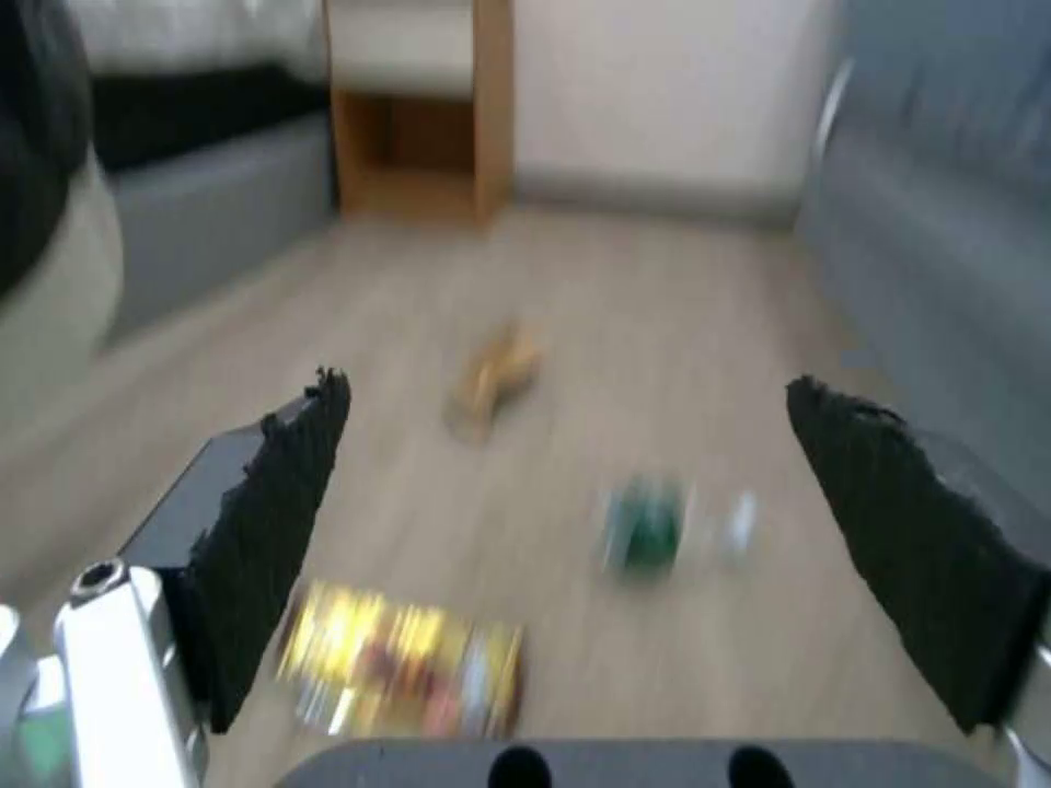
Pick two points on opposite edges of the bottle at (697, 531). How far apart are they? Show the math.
True size ≈ 16.5 cm
Opposite edges: (601, 523), (752, 536)
Size in the image = √((752 − 601)² + (536 − 523)²) = 152 px
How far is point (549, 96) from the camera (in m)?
1.529
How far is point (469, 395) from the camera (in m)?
0.733
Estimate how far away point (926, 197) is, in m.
0.678
